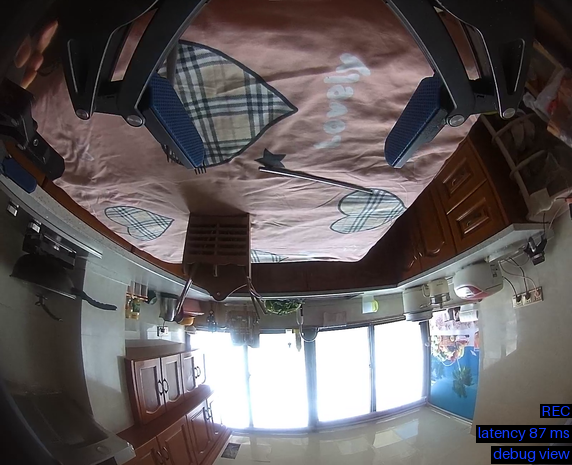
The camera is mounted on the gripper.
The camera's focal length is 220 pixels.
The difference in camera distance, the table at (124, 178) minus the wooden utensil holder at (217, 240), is -14.4 cm.
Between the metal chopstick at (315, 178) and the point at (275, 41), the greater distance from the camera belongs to the metal chopstick at (315, 178).
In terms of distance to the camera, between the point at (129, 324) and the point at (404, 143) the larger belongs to the point at (129, 324).
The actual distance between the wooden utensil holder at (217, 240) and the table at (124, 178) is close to 23.3 cm.
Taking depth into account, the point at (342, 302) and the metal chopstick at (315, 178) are 186.6 cm apart.
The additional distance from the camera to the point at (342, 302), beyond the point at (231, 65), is 183.8 cm.
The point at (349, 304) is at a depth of 200.3 cm.
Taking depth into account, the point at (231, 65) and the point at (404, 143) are 19.1 cm apart.
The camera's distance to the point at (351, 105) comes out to 22.8 cm.
